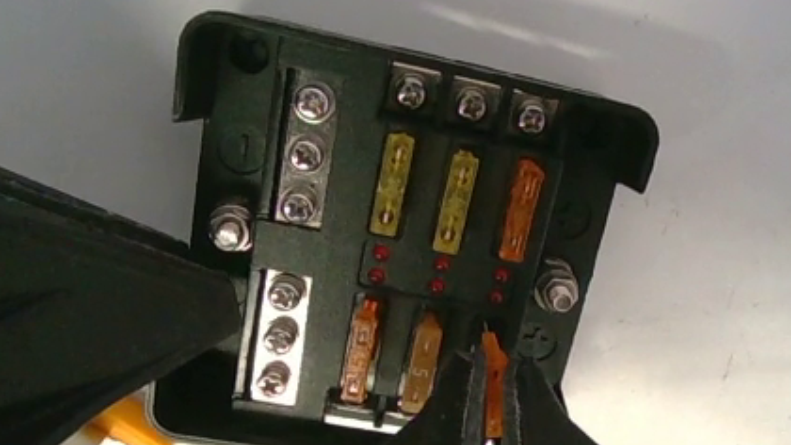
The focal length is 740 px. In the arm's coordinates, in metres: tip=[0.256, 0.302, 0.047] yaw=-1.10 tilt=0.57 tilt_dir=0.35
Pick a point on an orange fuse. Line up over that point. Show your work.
Orange fuse: at (492, 362)
Spot straight below the gripper: (478, 352)
Offset right in the picture ≈ 0.002 m
Offset up in the picture ≈ 0.006 m
Picture right, in the arm's axes = (cos(yaw), sin(yaw)) = (cos(-1.10), sin(-1.10)) = (0.454, -0.891)
Picture up, in the arm's axes = (-sin(yaw), cos(yaw)) = (0.891, 0.454)
Move = offset right · picture right + offset up · picture up = 0.002 · (0.454, -0.891) + 0.006 · (0.891, 0.454) = (0.006, 0.001) m
Target = tip + move = (0.256, 0.302) + (0.006, 0.001) = (0.262, 0.303) m
Distance to move = √(0.006² + 0.001²) = 0.006 m
Lined up before moving (within 0.02 m)? 0.006 < 0.02, so yes
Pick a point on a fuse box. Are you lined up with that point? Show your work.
Fuse box: at (437, 268)
Spot straight below the gripper: (478, 352)
Offset right in the picture ≈ -0.008 m
Offset up in the picture ≈ 0.019 m
Picture right, in the arm's axes = (cos(yaw), sin(yaw)) = (cos(-1.10), sin(-1.10)) = (0.454, -0.891)
Picture up, in the arm's axes = (-sin(yaw), cos(yaw)) = (0.891, 0.454)
Move = offset right · picture right + offset up · picture up = -0.008 · (0.454, -0.891) + 0.019 · (0.891, 0.454) = (0.013, 0.016) m
Target = tip + move = (0.256, 0.302) + (0.013, 0.016) = (0.269, 0.318) m
Distance to move = √(0.013² + 0.016²) = 0.021 m
Lined up (within 0.02 m)? 0.021 ≥ 0.02, so no
